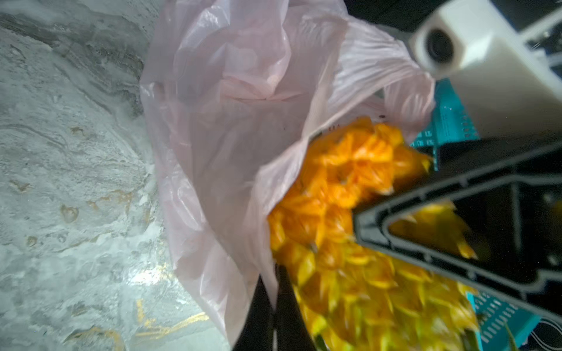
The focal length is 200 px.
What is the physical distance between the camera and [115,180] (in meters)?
0.199

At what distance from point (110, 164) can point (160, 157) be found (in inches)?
1.88

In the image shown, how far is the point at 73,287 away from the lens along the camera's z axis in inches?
7.35

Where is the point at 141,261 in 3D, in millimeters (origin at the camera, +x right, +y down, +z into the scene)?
(-142, 94, 206)

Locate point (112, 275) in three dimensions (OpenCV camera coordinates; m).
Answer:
(-0.165, 0.103, 0.198)

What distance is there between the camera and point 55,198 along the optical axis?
0.183 meters

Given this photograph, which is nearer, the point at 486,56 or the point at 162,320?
the point at 486,56

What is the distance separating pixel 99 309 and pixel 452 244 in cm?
29.8

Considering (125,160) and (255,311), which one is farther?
(125,160)

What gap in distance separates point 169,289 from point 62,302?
0.089 meters

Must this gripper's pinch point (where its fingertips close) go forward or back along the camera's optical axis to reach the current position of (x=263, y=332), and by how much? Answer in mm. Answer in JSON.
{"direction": "back", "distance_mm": 36}

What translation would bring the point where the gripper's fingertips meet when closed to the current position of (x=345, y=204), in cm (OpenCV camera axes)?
(3.7, -3.1, 1.1)

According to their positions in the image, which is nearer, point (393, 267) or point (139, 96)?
point (393, 267)

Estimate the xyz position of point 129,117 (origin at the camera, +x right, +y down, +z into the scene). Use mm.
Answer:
(-152, -47, 203)

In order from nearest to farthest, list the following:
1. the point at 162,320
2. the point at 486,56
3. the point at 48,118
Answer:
the point at 486,56, the point at 48,118, the point at 162,320

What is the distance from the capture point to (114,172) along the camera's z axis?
19.8cm

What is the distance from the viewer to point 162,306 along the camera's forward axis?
213 millimetres

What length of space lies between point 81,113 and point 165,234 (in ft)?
0.450

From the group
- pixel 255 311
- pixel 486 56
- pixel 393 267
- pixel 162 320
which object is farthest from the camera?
pixel 162 320

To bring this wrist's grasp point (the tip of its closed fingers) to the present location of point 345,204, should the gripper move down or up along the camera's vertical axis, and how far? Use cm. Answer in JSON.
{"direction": "up", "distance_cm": 3.1}

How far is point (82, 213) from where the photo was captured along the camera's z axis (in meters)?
0.189

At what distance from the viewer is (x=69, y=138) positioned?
0.186 metres

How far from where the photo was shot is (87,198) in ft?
0.626

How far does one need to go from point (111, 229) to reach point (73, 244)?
3.2cm

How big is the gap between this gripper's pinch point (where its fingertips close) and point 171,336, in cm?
20.8

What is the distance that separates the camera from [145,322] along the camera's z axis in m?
0.207

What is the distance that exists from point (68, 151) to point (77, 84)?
61mm
